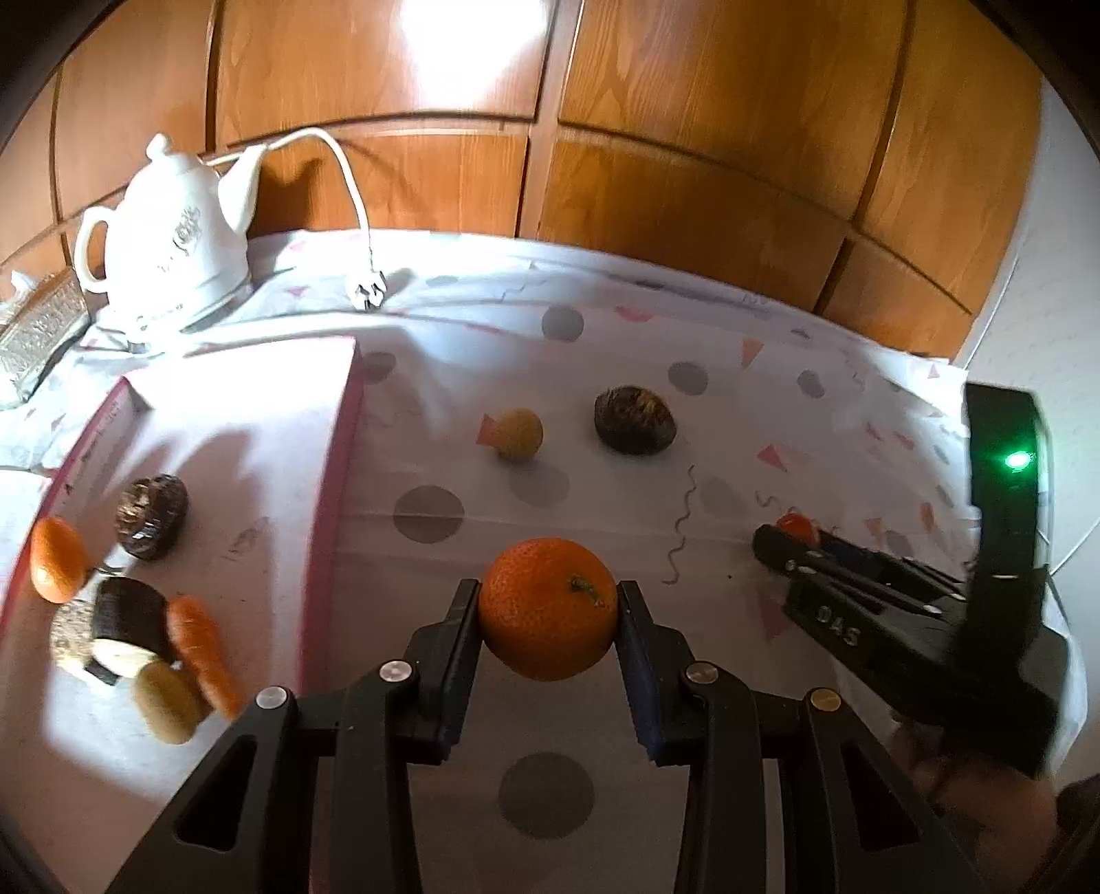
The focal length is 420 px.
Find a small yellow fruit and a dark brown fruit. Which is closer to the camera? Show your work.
Small yellow fruit: pixel (517, 432), depth ≈ 19.9 cm
Dark brown fruit: pixel (636, 423), depth ≈ 22.0 cm
Depths: 19.9 < 22.0
Answer: small yellow fruit
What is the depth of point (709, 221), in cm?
37.3
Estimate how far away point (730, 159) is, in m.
0.316
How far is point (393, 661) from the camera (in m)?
0.079
